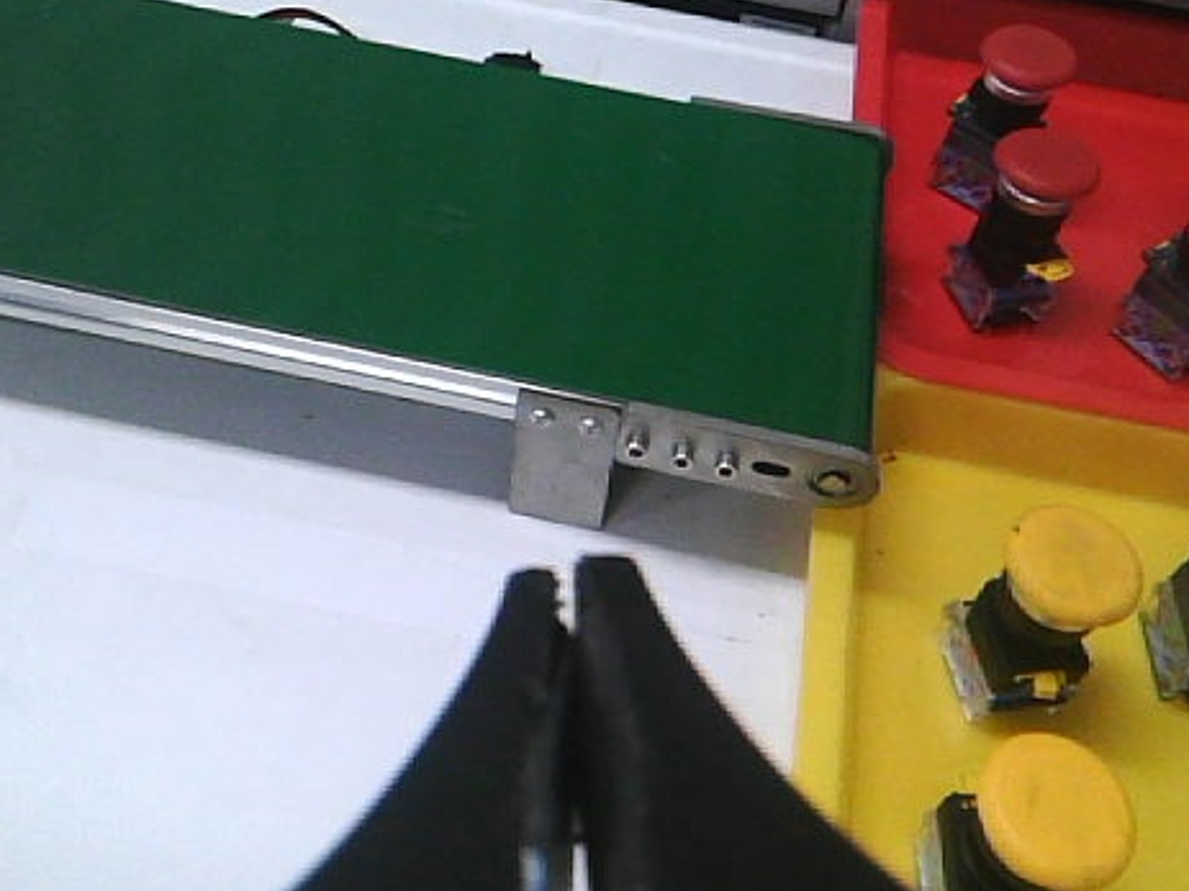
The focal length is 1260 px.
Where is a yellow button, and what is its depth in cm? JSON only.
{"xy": [1056, 815], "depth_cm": 30.9}
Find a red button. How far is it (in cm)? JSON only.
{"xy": [1025, 57], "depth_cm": 50.5}
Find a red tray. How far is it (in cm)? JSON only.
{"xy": [1174, 101], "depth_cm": 61.4}
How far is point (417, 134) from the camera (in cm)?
46.2
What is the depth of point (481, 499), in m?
0.45
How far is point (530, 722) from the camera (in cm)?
8.6
